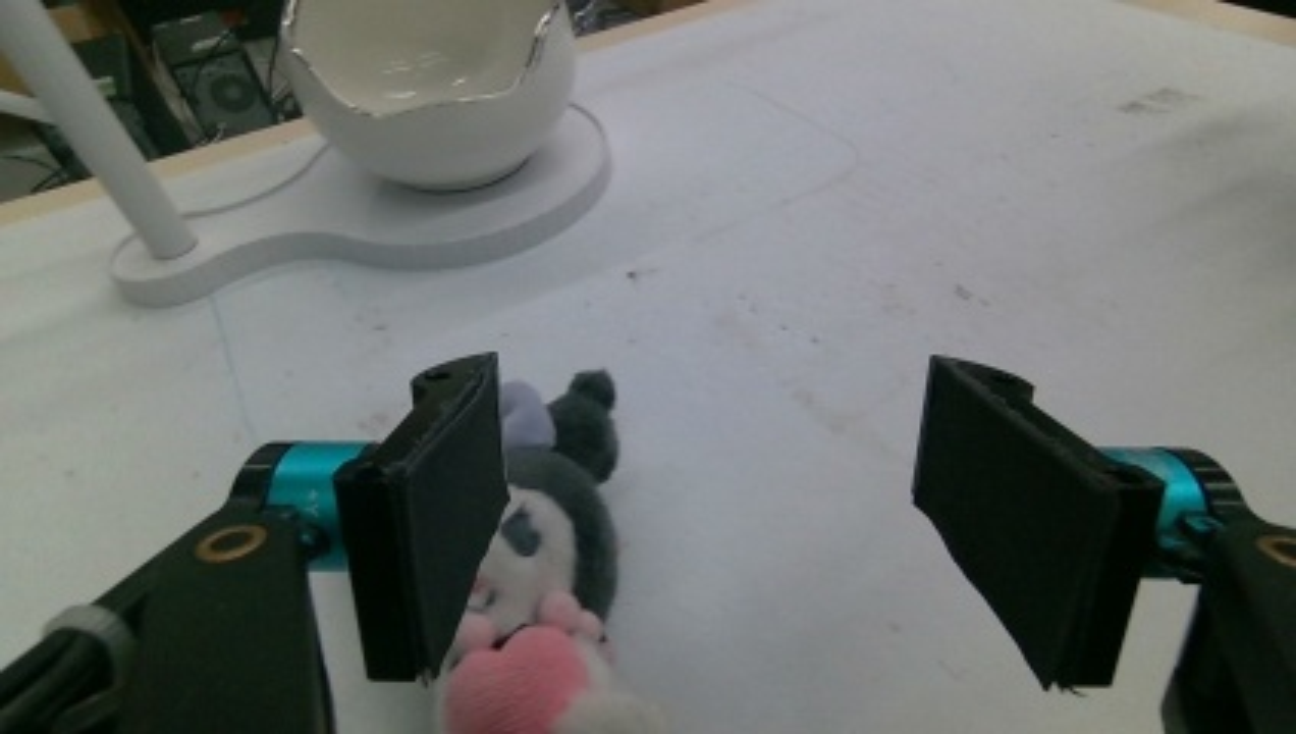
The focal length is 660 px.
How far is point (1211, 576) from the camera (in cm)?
6.4
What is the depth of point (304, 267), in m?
0.32
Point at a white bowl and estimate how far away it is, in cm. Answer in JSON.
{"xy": [429, 81], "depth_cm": 35.9}
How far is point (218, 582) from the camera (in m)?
0.06
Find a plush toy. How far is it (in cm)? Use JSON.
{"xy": [527, 680], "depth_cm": 13.4}
